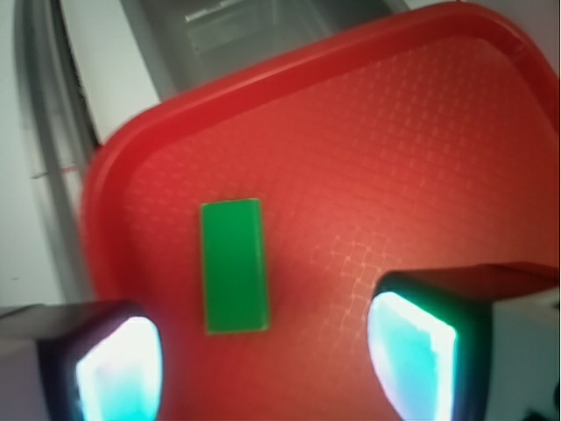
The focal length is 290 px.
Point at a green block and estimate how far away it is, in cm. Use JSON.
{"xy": [234, 266], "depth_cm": 13.4}
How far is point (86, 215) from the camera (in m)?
0.140
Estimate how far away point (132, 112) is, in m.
0.170
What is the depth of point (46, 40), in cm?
18.0
